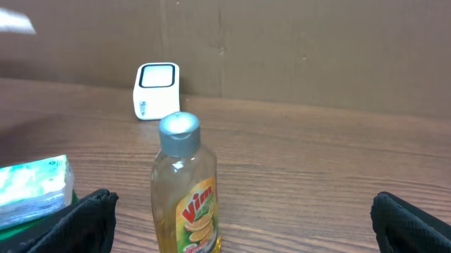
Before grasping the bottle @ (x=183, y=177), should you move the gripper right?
No

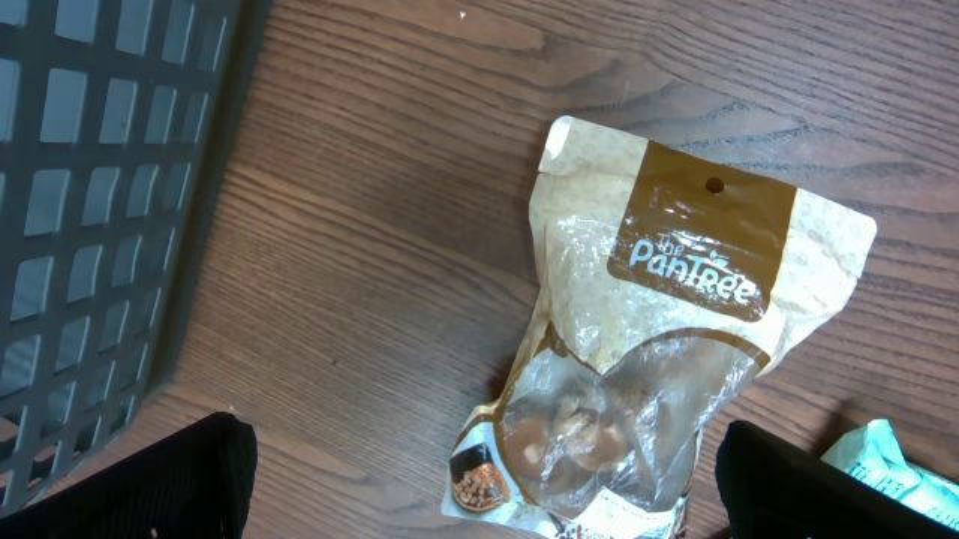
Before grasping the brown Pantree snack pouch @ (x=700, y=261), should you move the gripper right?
Yes

